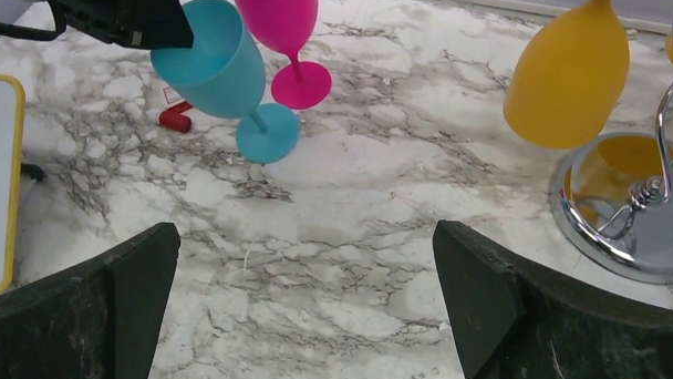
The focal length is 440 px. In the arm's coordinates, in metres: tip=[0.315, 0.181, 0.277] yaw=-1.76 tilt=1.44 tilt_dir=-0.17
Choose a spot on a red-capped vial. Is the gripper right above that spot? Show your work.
Red-capped vial: pixel (174, 121)
Where the gripper would land: (357, 358)
Error right in the picture ≈ -0.199 m
Error up in the picture ≈ 0.260 m
Picture right, in the arm's axes = (cos(yaw), sin(yaw)) = (cos(-1.76), sin(-1.76)) = (-0.188, -0.982)
Picture up, in the arm's axes = (-sin(yaw), cos(yaw)) = (0.982, -0.188)
Move = error right × picture right + error up × picture up = -0.199 × (-0.188, -0.982) + 0.260 × (0.982, -0.188) = (0.293, 0.147) m
Goal = tip + move = (0.315, 0.181) + (0.293, 0.147) = (0.608, 0.328) m
Distance to move = √(0.293² + 0.147²) = 0.328 m
Lined up (within 0.02 m)? 0.328 ≥ 0.02, so no
